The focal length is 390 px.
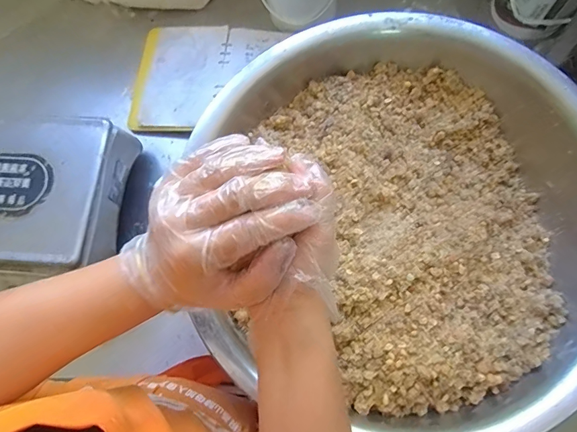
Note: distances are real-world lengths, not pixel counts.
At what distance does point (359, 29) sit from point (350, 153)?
17.9 cm

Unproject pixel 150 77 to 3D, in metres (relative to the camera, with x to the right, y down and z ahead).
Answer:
(-0.257, -0.259, 0.745)

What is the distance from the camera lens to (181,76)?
735mm

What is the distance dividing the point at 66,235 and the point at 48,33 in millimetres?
527

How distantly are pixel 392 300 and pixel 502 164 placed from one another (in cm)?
29.7

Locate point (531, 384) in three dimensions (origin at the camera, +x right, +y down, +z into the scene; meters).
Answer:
(0.284, 0.197, 0.438)

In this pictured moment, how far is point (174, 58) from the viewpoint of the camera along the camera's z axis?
74.4cm

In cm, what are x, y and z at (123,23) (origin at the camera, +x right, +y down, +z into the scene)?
(-33.5, -39.5, 82.0)

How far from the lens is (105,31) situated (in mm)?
827

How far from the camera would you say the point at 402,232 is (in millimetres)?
529

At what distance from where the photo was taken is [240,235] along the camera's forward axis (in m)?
0.26

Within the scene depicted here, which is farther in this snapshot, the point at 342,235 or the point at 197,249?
the point at 342,235

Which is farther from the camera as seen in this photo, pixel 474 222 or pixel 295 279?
pixel 474 222

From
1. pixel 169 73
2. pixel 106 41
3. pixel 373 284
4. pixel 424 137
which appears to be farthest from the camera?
pixel 106 41

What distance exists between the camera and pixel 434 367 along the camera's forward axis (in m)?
0.45

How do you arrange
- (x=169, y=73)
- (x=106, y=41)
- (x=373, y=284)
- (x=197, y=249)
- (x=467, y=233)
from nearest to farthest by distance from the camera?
1. (x=197, y=249)
2. (x=373, y=284)
3. (x=467, y=233)
4. (x=169, y=73)
5. (x=106, y=41)

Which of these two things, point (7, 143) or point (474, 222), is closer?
point (474, 222)

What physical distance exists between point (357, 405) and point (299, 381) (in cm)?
19.5

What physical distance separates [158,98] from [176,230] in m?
0.54

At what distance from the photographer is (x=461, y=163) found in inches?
23.82

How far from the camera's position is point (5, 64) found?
0.84 meters

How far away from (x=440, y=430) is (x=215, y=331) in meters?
0.27

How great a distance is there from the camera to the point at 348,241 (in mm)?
516
